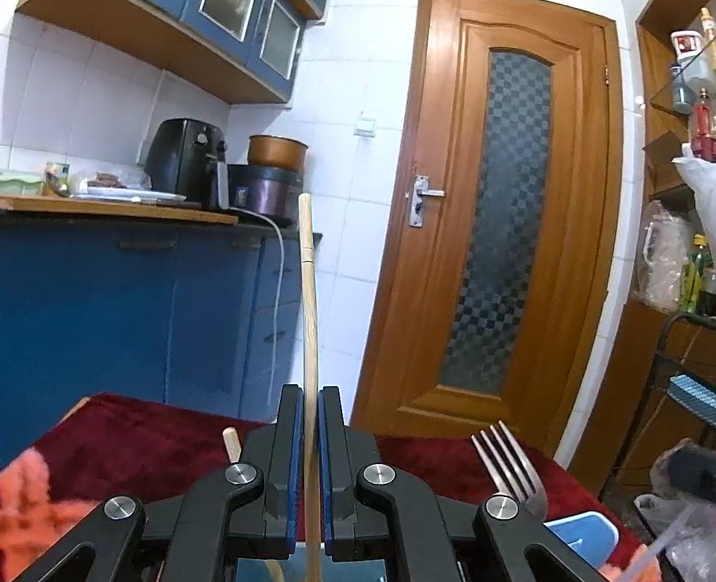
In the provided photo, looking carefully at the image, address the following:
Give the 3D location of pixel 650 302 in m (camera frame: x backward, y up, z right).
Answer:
(-0.956, -0.032, 0.904)

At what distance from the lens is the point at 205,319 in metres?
0.939

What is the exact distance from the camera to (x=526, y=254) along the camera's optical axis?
129.7 centimetres

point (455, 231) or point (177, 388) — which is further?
point (455, 231)

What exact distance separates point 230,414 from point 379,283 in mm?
695

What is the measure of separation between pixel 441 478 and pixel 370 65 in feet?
4.930

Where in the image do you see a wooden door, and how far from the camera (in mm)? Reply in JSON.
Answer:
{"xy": [507, 229], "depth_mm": 1298}

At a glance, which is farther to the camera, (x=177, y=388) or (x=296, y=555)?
(x=177, y=388)

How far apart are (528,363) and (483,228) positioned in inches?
20.31

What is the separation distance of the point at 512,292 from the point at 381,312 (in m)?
0.481

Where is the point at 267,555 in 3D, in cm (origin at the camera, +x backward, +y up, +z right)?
(-6.5, -5.4, -1.7)

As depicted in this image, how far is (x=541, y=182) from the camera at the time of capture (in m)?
1.258

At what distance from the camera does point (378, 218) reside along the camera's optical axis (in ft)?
4.775

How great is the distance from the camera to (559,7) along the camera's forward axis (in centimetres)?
113.4

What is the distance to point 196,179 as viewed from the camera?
102.5cm

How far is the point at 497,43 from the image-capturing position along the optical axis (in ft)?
3.951

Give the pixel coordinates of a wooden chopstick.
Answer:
(308,317)

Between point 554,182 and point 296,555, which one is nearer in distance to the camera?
point 296,555

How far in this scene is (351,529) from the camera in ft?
0.218
